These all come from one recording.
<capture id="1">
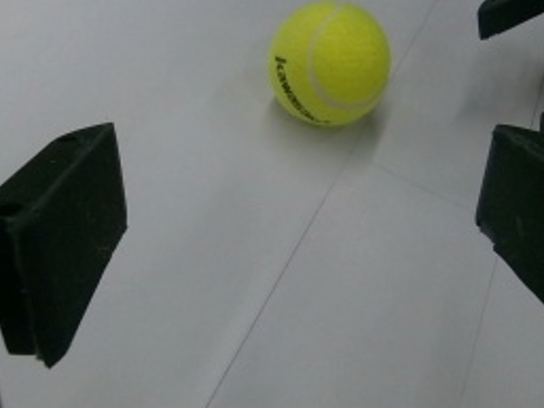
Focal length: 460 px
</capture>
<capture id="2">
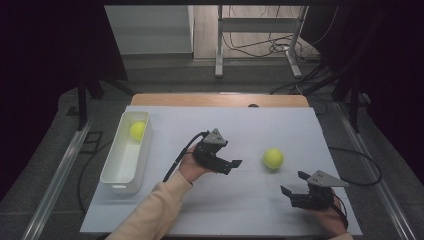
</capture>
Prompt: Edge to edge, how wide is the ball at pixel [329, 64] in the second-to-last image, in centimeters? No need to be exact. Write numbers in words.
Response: Six centimetres

